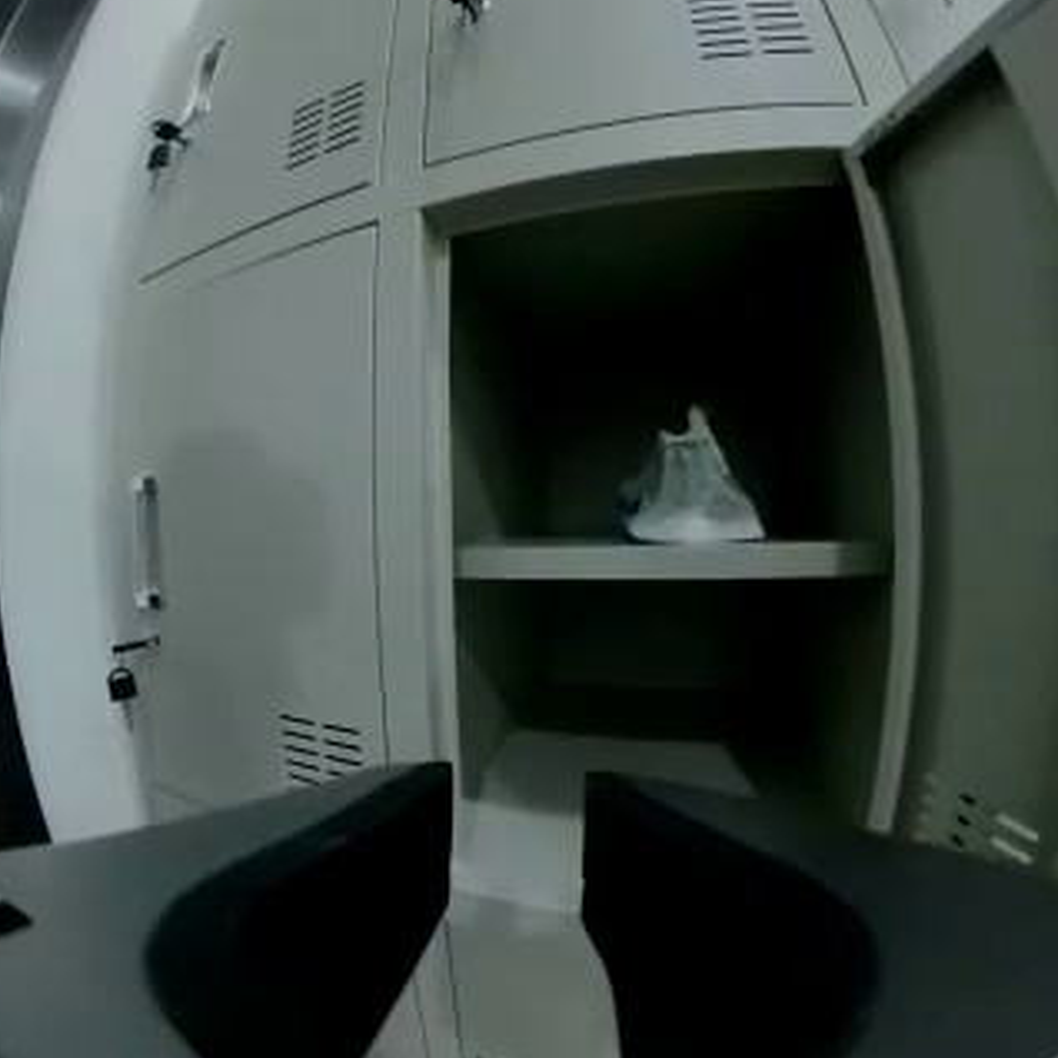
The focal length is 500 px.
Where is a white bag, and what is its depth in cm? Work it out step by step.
Pixel: (693, 487)
Opposite edges: (628, 525), (730, 470)
Apparent size = sqrt((730 - 628)^2 + (525 - 470)^2) = 116 px
True size: about 7.8 cm
Distance = focal length * true size / apparent size = 500 * 7.8 / 116 = 33.6 cm
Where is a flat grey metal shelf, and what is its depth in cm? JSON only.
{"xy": [567, 560], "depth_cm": 31.2}
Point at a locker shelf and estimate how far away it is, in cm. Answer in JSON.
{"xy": [667, 560], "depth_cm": 29.5}
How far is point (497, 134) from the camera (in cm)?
26.0
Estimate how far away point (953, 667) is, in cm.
19.0
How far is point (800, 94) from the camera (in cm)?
20.8
